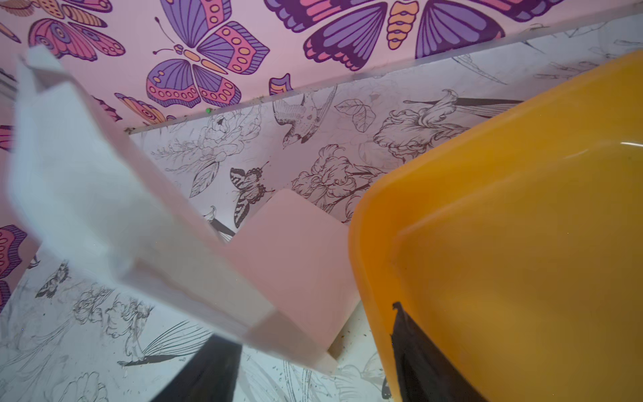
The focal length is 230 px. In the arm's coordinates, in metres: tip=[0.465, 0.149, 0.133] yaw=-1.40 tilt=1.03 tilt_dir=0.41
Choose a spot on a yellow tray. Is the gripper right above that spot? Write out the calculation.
Yellow tray: at (496, 236)
Spot straight below the gripper: (369, 331)
Gap right in the image ≈ 0.109 m
Gap up in the image ≈ 0.061 m
Image right, in the arm's axes = (cos(yaw), sin(yaw)) = (cos(-1.40), sin(-1.40)) = (0.170, -0.985)
Image up, in the arm's axes = (-sin(yaw), cos(yaw)) = (0.985, 0.170)
Move = gap right · image right + gap up · image up = 0.109 · (0.170, -0.985) + 0.061 · (0.985, 0.170) = (0.079, -0.097) m
New position = tip + move = (0.465, 0.149) + (0.079, -0.097) = (0.544, 0.052) m
Distance to move = √(0.079² + (-0.097)²) = 0.125 m
Lined up (within 0.02 m)? 0.125 ≥ 0.02, so no
